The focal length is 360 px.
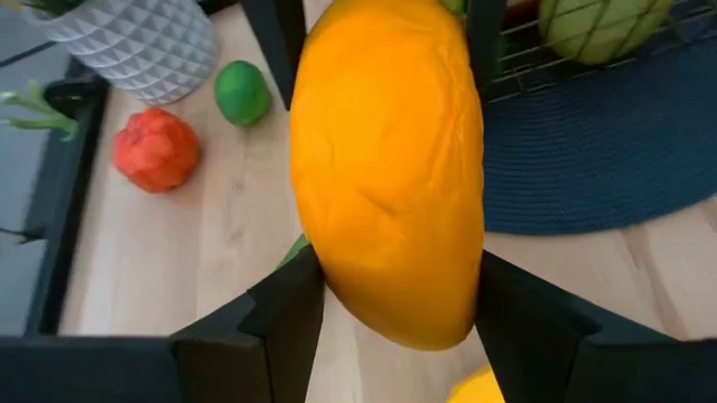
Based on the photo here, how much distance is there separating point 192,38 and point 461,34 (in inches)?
15.10

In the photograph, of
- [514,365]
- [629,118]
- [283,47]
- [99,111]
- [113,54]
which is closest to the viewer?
[514,365]

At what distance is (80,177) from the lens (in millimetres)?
406

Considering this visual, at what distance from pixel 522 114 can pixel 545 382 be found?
0.253 metres

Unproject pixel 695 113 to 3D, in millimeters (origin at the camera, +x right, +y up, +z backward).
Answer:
(225, 62, -243)

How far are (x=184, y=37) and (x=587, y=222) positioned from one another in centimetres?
41.0

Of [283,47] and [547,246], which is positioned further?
[547,246]

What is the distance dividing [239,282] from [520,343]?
0.269 metres

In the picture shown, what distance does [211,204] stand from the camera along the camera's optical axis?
1.137 feet

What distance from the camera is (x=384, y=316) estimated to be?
0.292 feet

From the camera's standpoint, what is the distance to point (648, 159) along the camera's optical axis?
241 millimetres

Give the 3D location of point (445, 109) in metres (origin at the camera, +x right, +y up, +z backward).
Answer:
(0.020, 0.023, -0.085)

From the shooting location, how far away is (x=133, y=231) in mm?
365

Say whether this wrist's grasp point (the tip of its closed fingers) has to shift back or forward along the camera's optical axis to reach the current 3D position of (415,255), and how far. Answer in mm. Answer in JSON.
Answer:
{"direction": "back", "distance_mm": 27}

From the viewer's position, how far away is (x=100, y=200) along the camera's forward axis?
39.8 centimetres

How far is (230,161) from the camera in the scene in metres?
0.360

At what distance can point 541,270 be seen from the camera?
0.779 ft

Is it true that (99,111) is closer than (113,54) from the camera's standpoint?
No

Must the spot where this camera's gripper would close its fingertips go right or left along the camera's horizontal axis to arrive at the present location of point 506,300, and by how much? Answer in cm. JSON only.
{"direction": "right", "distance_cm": 2.2}

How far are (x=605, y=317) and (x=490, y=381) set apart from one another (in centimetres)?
15.6

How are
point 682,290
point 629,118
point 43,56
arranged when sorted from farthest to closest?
point 43,56 → point 629,118 → point 682,290

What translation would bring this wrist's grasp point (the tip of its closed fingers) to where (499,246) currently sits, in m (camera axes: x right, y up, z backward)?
(0.086, -0.010, -0.142)

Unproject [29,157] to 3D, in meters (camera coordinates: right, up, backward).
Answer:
(-1.846, 0.265, -1.999)

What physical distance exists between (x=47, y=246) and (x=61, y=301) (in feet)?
0.200

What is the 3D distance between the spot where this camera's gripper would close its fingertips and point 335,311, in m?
0.174

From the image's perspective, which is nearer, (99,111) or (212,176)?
(212,176)

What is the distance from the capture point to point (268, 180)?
1.103 ft
